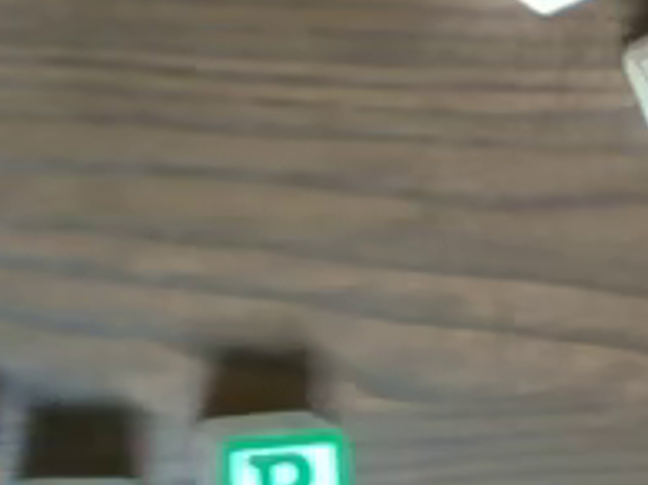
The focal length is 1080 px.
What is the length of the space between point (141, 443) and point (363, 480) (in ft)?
0.193

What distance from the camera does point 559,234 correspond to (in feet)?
0.987

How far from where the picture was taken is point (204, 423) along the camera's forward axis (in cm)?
26.8

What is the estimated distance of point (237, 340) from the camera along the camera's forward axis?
275 mm

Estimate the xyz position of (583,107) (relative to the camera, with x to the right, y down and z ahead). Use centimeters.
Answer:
(7.0, -3.7, 30.3)

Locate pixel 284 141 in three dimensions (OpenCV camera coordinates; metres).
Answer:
(-0.011, -0.026, 0.279)

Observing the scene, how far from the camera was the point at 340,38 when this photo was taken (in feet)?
0.932

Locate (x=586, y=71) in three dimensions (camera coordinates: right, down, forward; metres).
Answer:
(0.071, -0.047, 0.304)

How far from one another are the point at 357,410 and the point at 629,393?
77mm

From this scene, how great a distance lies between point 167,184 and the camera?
27.1cm

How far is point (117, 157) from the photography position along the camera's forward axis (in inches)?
10.52

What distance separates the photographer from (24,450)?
26.0cm

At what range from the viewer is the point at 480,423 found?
0.963ft

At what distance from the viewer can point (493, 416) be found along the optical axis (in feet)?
0.967

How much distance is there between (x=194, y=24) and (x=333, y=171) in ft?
0.171

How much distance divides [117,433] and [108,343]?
0.073 feet

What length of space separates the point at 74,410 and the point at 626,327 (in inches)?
5.92
